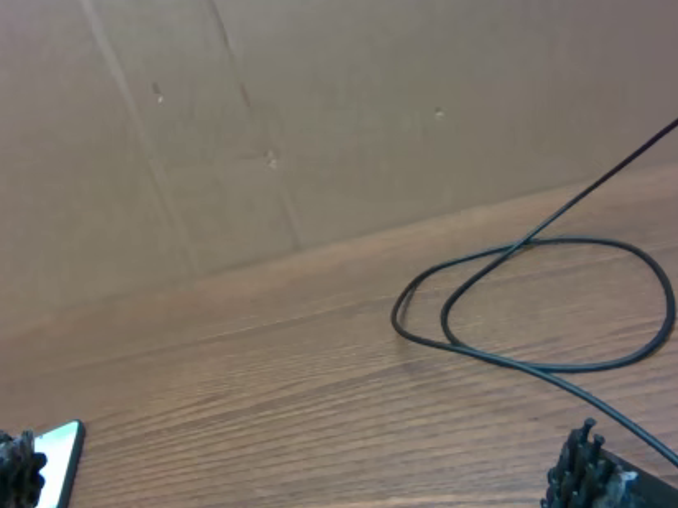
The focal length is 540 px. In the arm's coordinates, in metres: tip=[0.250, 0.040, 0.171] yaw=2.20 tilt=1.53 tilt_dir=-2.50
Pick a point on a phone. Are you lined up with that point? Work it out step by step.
Phone: pixel (60, 443)
Going straight down, the gripper lands: below the image
Offset right in the image ≈ -0.278 m
Offset up in the image ≈ 0.264 m
Image right, in the arm's axes = (cos(yaw), sin(yaw)) = (cos(2.20), sin(2.20)) = (-0.589, 0.808)
Image up, in the arm's axes = (-sin(yaw), cos(yaw)) = (-0.808, -0.589)
Move = offset right × image right + offset up × image up = -0.278 × (-0.589, 0.808) + 0.264 × (-0.808, -0.589) = (-0.050, -0.380) m
New position = tip + move = (0.250, 0.040) + (-0.050, -0.380) = (0.200, -0.340) m
Length of the move = √((-0.050)² + (-0.380)²) = 0.383 m
Lined up (within 0.02 m)? 0.383 ≥ 0.02, so no
